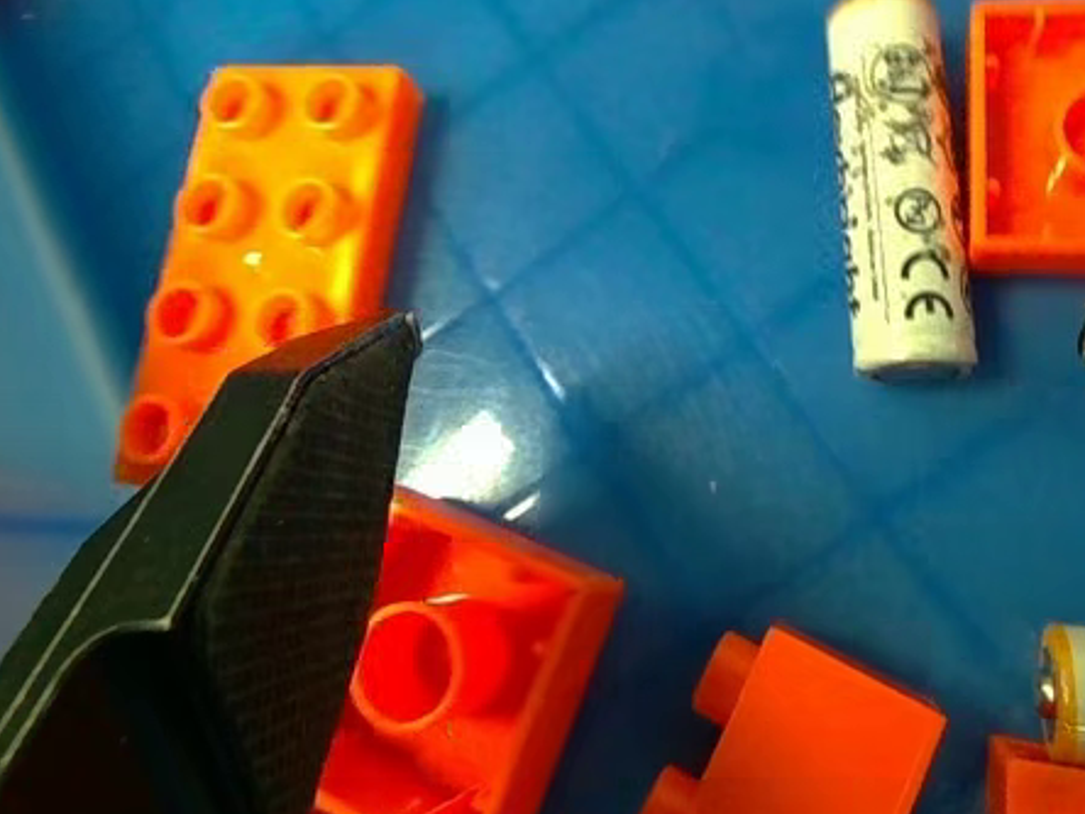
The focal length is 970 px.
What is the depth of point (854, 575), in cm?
11.7
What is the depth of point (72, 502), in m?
0.135
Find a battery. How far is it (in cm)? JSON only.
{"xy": [902, 226], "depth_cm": 11.8}
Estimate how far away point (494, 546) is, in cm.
11.0
